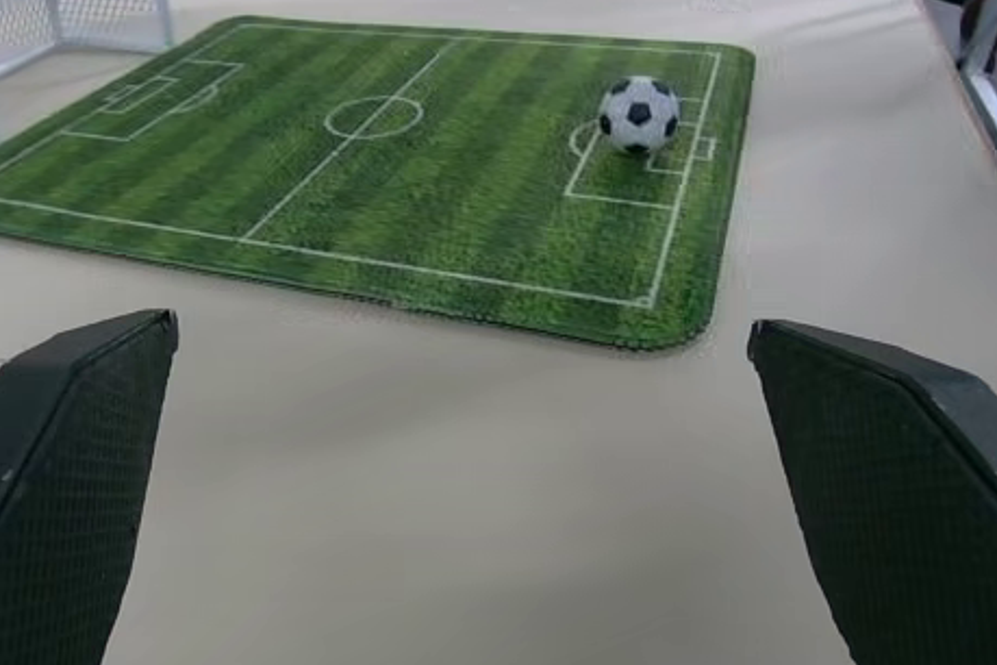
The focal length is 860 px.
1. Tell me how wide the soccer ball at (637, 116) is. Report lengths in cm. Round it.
2 cm
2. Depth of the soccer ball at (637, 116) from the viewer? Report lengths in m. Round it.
0.25 m
